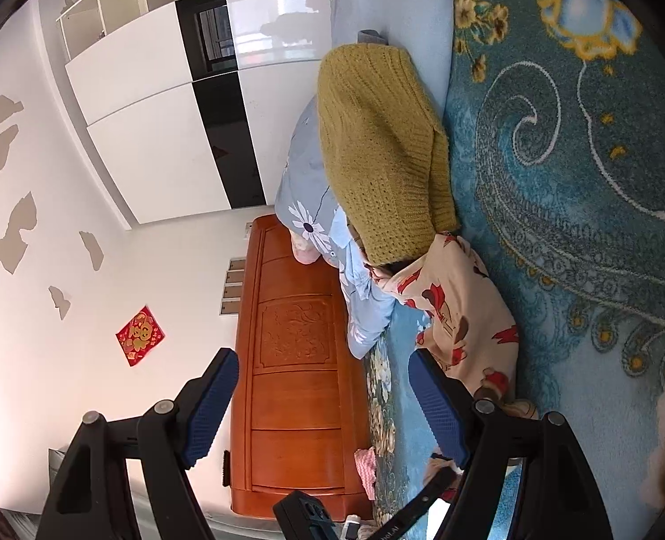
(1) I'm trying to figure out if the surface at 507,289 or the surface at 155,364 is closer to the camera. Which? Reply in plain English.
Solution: The surface at 507,289 is in front.
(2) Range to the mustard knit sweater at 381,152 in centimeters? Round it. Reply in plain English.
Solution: That's 30 cm.
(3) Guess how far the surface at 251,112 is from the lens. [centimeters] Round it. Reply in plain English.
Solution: Around 142 cm.
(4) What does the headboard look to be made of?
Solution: It looks like it's made of carved, polished wood.
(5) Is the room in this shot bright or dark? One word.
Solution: Bright
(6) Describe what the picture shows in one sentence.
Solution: A sideways view of a bedroom with clothes piled on a patterned blue bed, a wooden headboard, white cabinets, and a black two-fingered gripper at the edge of the frame.
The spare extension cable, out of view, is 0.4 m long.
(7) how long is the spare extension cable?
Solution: 0.4 m long
